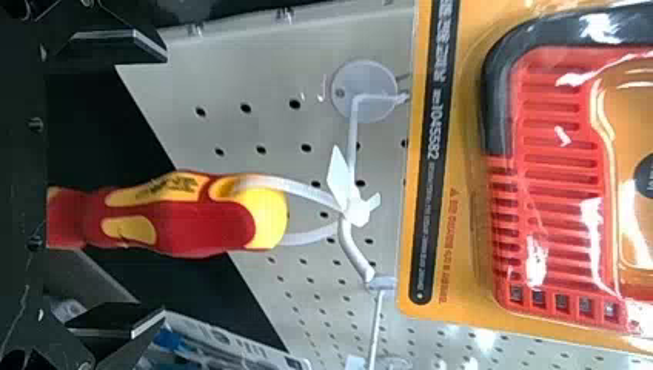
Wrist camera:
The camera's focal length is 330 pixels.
distance from the spot at (455, 270) to the spot at (256, 272) (cm): 22.8
the spot at (436, 39) range from camera (cm): 10.3
closest to lens, the spot at (190, 48) or the spot at (613, 270): spot at (613, 270)
depth of the spot at (604, 324) (cm): 9.8
camera range gap the spot at (256, 272) over the spot at (455, 270) (cm): 19.3
the spot at (606, 196) distance from lens (cm): 9.3
distance between the spot at (606, 196) and the spot at (190, 48) (cm): 18.3
